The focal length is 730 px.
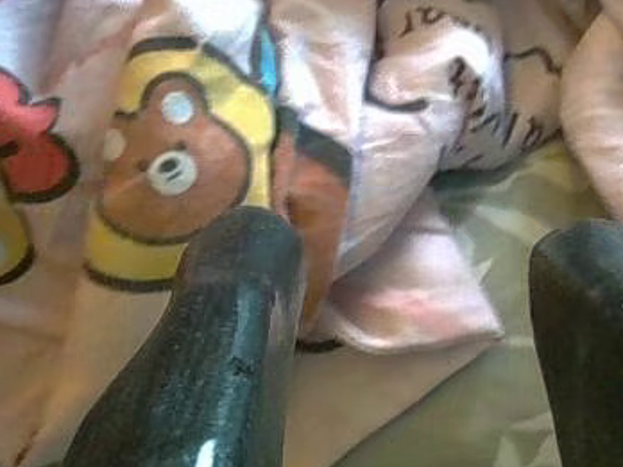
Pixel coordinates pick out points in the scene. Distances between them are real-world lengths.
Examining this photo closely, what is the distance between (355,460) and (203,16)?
0.18m

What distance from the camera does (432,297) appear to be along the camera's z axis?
257mm

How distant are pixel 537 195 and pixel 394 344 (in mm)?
81

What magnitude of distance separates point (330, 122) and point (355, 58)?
33 mm

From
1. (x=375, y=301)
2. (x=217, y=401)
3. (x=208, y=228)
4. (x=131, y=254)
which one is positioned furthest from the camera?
(x=375, y=301)

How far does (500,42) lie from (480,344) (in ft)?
0.40

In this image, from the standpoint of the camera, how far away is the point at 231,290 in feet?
0.24

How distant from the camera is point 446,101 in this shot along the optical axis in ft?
0.81

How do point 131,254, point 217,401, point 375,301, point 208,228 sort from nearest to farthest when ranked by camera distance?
point 217,401, point 208,228, point 131,254, point 375,301

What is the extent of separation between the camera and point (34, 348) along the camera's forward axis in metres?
0.23

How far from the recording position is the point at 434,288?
25.8 centimetres

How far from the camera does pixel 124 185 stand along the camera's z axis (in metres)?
0.20

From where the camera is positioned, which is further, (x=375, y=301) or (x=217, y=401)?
(x=375, y=301)

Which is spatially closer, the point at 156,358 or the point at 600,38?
the point at 156,358

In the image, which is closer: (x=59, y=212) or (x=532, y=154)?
(x=59, y=212)

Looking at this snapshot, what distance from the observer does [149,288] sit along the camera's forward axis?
0.676 feet

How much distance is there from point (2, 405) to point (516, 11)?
24.3 centimetres

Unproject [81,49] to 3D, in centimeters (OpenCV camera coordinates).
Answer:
(-7.3, -5.8, 23.0)

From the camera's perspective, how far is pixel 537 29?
0.961 feet

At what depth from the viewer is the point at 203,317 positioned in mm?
70

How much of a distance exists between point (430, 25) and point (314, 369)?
0.14m

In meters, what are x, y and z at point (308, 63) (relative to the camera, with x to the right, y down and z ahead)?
(-0.001, -0.057, 0.239)

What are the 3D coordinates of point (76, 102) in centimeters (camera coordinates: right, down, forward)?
(-7.2, -4.0, 22.4)
